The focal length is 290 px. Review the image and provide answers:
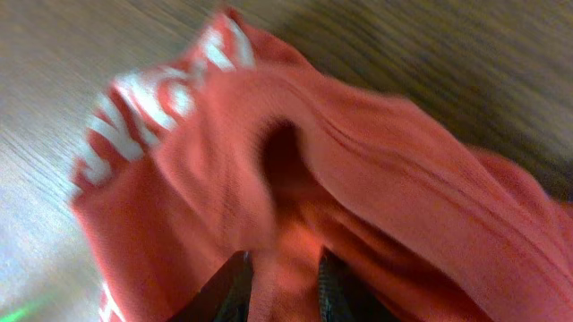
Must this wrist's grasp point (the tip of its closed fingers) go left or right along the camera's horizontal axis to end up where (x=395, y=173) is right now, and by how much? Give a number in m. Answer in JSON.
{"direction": "right", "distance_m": 0.033}

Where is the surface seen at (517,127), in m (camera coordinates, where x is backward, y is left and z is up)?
(-0.100, -0.081, 0.011)

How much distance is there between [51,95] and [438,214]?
0.834 ft

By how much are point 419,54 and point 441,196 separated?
0.056 meters

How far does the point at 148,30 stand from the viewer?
0.161 m

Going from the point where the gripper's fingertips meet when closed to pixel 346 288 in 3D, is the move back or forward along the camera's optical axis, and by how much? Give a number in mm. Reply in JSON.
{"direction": "back", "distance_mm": 26}

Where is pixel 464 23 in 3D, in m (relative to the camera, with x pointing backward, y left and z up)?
(-0.101, -0.063, 0.048)

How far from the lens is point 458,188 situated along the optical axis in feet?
0.271

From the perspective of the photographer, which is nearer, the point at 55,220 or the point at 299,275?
the point at 299,275

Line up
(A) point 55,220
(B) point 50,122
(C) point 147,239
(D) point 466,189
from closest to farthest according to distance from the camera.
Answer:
(D) point 466,189 → (C) point 147,239 → (B) point 50,122 → (A) point 55,220

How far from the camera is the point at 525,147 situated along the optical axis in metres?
0.100

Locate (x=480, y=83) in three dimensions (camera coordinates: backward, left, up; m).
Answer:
(-0.102, -0.070, 0.027)

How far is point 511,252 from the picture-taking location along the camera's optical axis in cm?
7.9

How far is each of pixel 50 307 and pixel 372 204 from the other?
331mm

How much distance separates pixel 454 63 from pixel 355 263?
0.079 metres

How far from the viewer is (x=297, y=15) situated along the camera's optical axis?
124 millimetres

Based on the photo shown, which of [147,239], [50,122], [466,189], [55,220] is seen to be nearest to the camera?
[466,189]

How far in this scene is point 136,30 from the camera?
0.539 ft

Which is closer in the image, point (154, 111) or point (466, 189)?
point (466, 189)

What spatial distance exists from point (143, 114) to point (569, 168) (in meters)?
0.156

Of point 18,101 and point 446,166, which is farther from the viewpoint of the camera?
point 18,101

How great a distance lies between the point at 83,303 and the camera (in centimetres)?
24.3

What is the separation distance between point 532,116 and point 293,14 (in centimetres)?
9.8

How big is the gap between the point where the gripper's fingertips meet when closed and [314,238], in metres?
0.014

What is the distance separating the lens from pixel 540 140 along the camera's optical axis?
0.098 meters

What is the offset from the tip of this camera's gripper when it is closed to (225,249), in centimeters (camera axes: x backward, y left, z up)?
(-0.8, 2.1, 0.3)

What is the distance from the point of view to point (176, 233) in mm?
109
